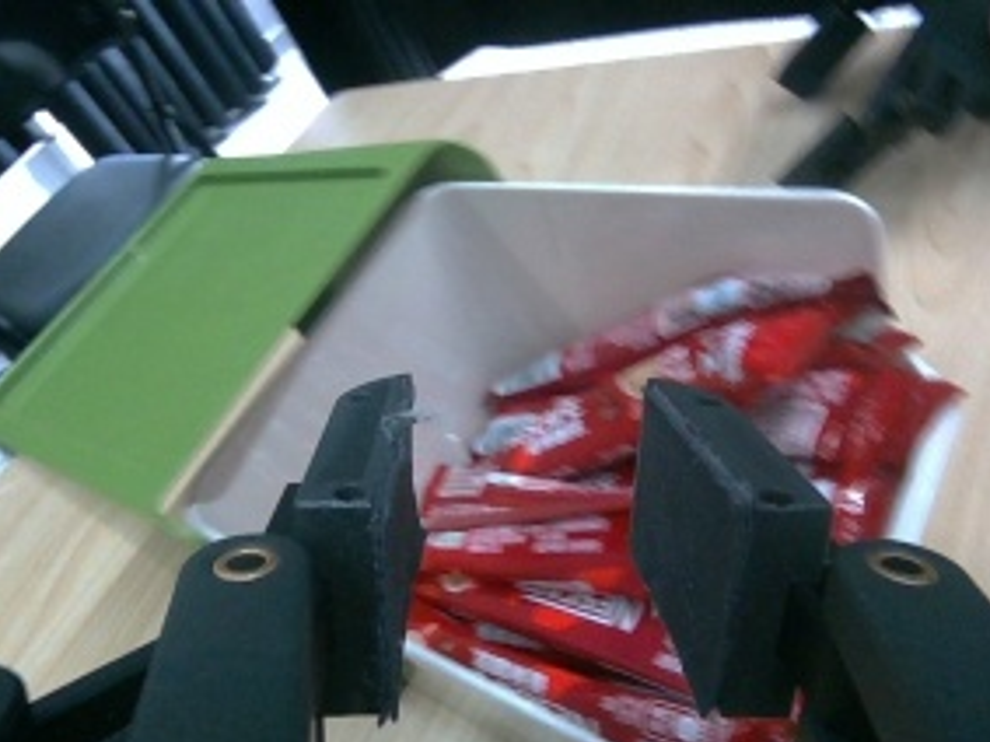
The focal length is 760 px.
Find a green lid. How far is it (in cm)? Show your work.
Pixel: (190, 316)
Edges: (54, 468), (367, 148)
Span in pixels = √((367 − 54)² + (468 − 148)²) = 448 px
True span ≈ 13.8 cm
Distance = focal length × true span ÷ span in pixels = 760 × 13.8 ÷ 448 = 23.4 cm
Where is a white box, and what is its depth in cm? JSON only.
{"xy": [624, 239], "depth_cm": 21.4}
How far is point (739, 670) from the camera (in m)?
0.077
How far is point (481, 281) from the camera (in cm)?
26.3
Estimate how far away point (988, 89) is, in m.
0.270
